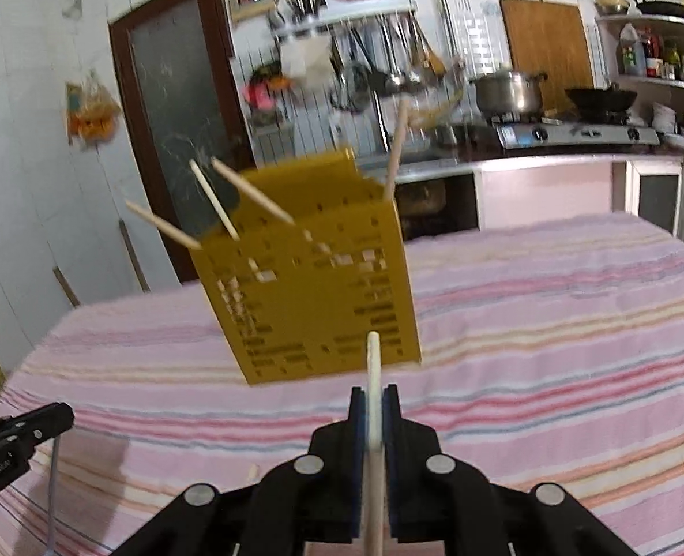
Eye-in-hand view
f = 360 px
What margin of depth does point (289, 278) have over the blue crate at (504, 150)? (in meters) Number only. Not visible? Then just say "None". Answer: None
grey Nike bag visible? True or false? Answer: False
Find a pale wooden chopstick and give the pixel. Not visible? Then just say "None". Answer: (373, 502)
